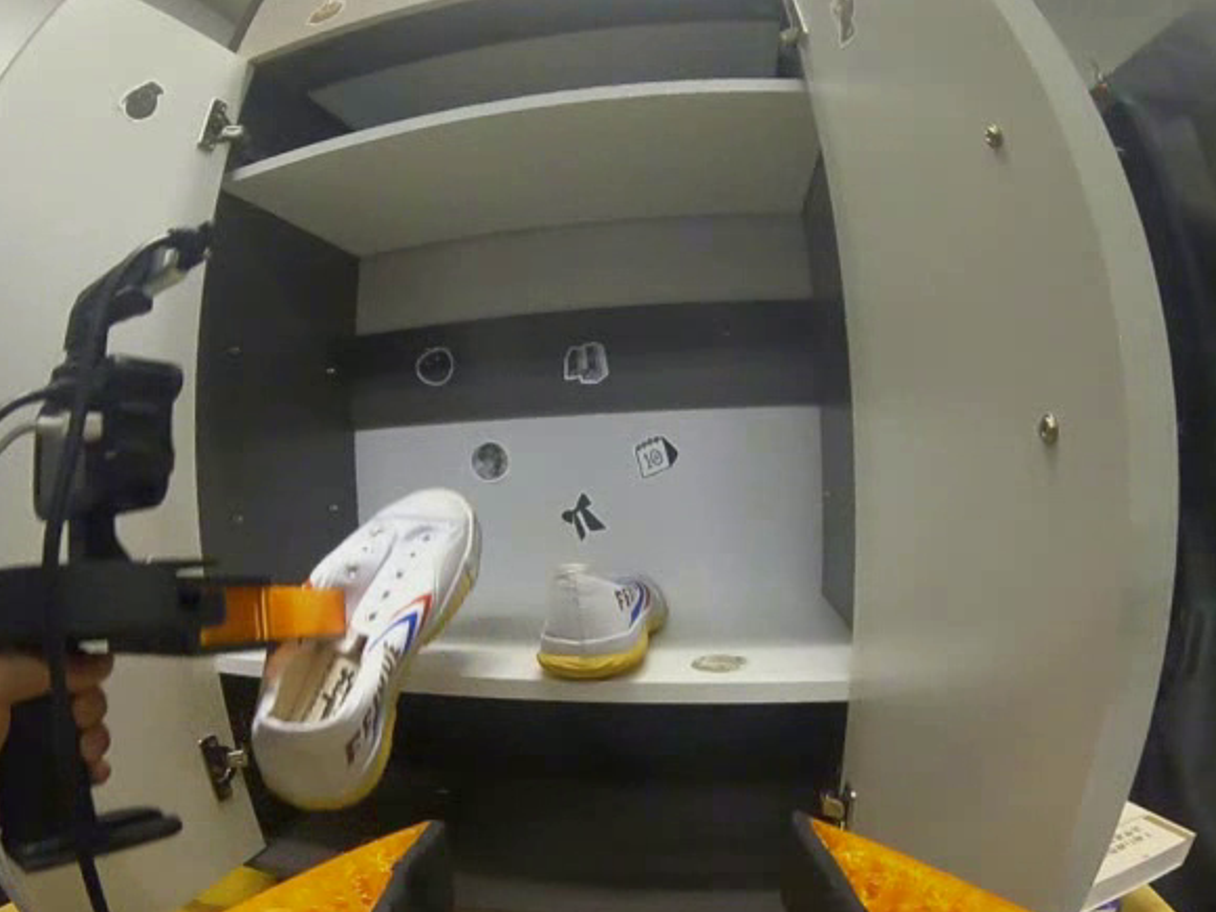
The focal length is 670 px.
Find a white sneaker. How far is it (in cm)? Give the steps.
Location: (606, 606)
Edges: (548, 616), (651, 635)
Size in the image = √((651 - 548)² + (635 - 616)²) = 105 px
Real size ≈ 6.5 cm
Depth = focal length × real size / size in the image = 670 × 6.5 / 105 = 41.5 cm
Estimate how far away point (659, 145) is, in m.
0.439
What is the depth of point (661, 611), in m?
0.511
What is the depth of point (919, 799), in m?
0.248
